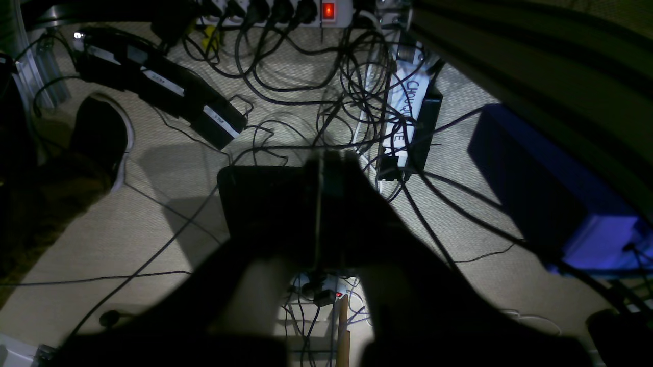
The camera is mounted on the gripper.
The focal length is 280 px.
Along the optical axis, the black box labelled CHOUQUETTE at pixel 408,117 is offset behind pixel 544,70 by 448 millimeters.
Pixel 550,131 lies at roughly 162 millimeters from the camera.
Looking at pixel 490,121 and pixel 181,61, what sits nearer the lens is pixel 490,121.
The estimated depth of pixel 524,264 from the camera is 973 millimeters.
